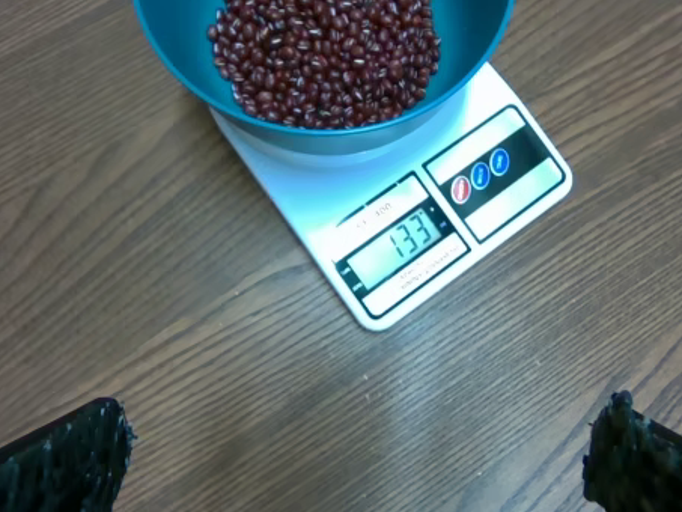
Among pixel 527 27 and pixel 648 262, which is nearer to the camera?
pixel 648 262

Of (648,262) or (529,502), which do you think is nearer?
(529,502)

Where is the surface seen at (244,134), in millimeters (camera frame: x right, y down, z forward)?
(-52, -66, 269)

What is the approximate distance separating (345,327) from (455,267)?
0.07 meters

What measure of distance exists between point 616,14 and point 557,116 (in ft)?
0.29

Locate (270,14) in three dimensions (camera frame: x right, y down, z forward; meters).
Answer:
(-0.036, -0.124, 0.252)

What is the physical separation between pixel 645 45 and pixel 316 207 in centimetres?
24.5

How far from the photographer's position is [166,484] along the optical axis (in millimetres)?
265

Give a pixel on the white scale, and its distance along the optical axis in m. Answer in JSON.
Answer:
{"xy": [488, 222], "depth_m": 0.273}

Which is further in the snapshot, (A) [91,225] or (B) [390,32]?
(A) [91,225]

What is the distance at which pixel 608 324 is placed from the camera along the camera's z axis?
274mm

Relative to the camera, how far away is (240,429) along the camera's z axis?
10.62 inches

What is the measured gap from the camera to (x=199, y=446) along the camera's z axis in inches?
10.58

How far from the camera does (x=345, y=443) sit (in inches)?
10.49

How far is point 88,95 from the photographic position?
1.030ft

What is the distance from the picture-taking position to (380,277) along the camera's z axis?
26.7 centimetres

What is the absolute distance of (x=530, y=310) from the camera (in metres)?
0.28

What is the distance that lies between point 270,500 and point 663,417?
222 mm
